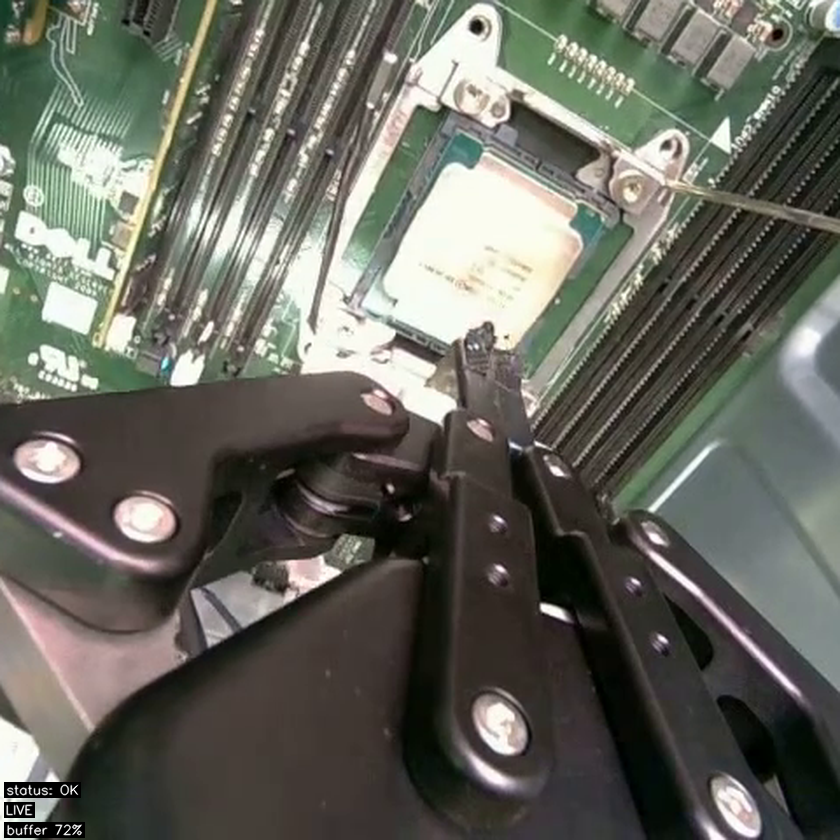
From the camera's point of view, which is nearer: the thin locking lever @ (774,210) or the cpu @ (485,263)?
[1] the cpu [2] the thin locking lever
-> [2] the thin locking lever
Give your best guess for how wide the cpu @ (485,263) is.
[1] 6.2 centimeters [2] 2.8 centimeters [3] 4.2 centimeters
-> [3] 4.2 centimeters
